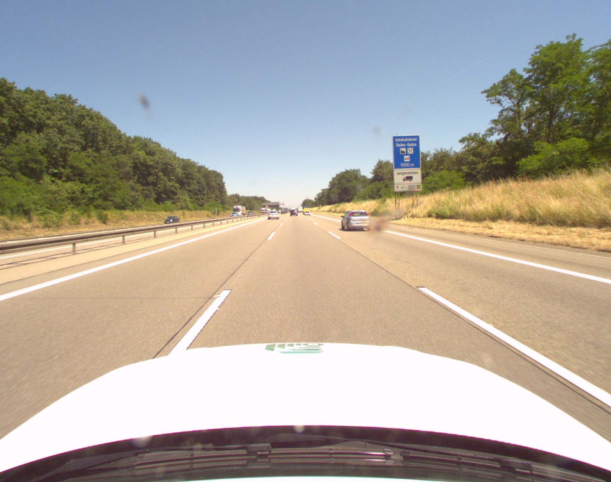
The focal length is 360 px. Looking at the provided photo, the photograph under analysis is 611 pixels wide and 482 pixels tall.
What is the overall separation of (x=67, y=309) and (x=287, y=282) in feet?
13.0

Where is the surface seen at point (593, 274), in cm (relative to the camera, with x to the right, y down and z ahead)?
(631, 68, 832)

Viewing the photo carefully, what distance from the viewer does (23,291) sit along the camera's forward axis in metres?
7.00

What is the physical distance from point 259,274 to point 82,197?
68.0 metres

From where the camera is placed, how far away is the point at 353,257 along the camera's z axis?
1148 cm

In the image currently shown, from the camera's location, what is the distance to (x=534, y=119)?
5225cm

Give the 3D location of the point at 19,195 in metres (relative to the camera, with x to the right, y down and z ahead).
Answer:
(-31.88, -5.00, 38.35)

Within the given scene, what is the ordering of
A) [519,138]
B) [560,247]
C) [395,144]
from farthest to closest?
1. [519,138]
2. [395,144]
3. [560,247]

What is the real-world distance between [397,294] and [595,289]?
3667 mm

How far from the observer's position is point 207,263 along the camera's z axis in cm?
1050

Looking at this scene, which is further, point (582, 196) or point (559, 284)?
point (582, 196)

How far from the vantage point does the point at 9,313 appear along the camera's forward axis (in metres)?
5.42

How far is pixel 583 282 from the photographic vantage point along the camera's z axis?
7.50 meters

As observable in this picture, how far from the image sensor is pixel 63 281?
792 centimetres

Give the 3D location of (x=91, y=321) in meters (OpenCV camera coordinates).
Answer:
(-2.99, 1.09, 5.01)

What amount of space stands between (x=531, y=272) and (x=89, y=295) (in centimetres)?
938

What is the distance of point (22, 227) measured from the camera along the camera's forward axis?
1464 inches

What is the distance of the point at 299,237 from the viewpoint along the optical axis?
19.7 m

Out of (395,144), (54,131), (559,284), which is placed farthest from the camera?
(54,131)

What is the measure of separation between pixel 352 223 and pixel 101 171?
208 ft

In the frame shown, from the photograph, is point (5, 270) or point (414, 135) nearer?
point (5, 270)

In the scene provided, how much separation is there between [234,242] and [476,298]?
12860 mm

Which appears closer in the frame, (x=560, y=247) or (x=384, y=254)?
(x=384, y=254)
